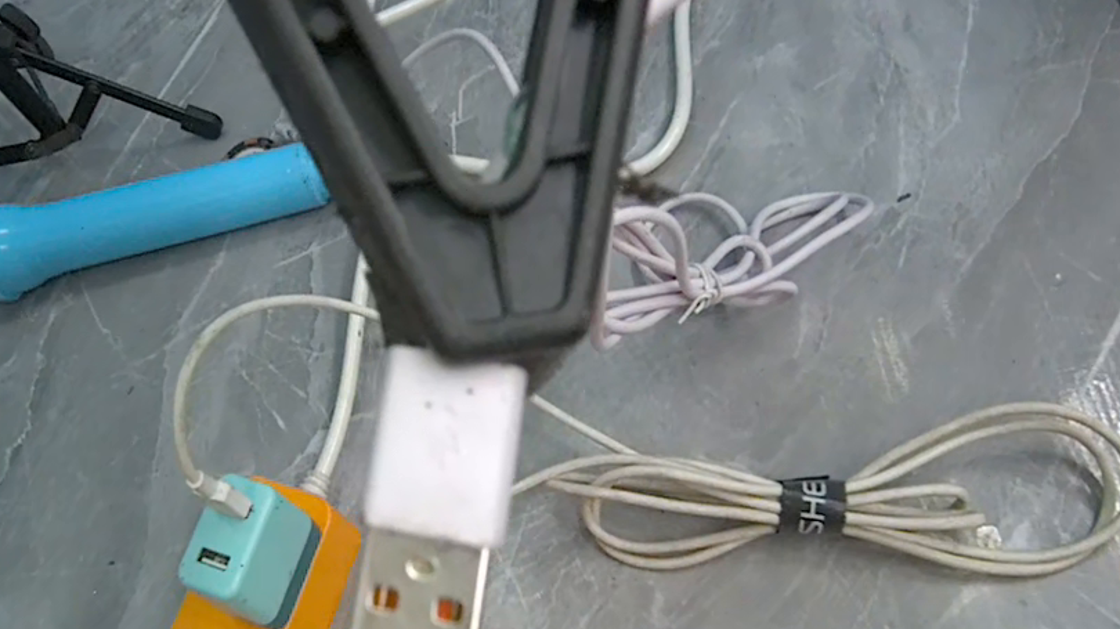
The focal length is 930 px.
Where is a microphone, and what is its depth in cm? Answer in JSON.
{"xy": [4, 249], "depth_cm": 47.6}
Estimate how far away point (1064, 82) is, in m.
0.382
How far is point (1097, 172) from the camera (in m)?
0.363
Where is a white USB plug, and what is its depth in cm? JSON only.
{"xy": [447, 409], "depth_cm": 8.5}
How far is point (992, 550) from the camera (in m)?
0.317
